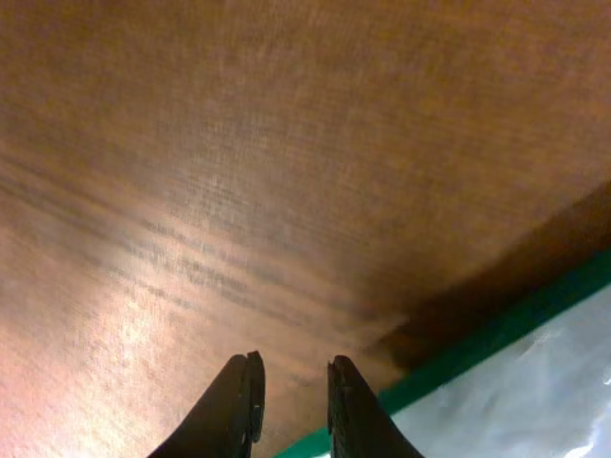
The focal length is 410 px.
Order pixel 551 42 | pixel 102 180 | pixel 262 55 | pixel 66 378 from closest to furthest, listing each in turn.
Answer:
pixel 551 42 → pixel 262 55 → pixel 102 180 → pixel 66 378

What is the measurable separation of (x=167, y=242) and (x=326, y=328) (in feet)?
0.18

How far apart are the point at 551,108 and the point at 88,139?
0.12 m

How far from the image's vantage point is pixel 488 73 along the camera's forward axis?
0.277ft

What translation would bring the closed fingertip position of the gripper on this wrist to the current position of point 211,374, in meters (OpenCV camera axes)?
(-0.024, 0.011, 0.034)

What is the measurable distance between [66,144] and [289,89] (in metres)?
0.08

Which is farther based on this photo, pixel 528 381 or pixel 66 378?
pixel 66 378

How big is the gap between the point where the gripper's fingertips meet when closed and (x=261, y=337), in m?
0.03

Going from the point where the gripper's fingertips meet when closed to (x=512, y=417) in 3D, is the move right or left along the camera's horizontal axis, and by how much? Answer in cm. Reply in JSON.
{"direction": "right", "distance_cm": 5.2}

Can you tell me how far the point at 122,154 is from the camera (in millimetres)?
124

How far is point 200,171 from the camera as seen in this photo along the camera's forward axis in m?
0.11

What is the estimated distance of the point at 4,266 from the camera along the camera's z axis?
15.8 centimetres

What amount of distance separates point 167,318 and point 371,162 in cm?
8.2

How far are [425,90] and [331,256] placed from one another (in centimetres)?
4.4

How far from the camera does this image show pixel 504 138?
86 mm

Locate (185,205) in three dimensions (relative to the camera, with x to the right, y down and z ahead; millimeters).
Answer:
(-35, -7, 119)

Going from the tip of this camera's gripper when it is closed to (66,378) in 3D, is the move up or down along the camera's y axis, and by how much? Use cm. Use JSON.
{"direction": "down", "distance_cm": 2.5}

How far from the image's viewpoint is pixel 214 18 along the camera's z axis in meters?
0.10

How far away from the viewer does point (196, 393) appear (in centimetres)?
13.3

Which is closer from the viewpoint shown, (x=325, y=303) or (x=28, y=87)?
(x=325, y=303)

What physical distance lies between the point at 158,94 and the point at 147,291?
62mm

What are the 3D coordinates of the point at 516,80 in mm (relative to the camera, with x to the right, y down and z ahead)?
(41, -29, 83)

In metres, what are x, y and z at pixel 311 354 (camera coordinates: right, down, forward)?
(0.001, 0.034, 0.113)

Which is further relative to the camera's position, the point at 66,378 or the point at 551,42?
the point at 66,378

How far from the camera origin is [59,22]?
122 mm

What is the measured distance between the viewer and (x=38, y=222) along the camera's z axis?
0.14 metres

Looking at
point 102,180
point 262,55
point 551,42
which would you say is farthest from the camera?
point 102,180
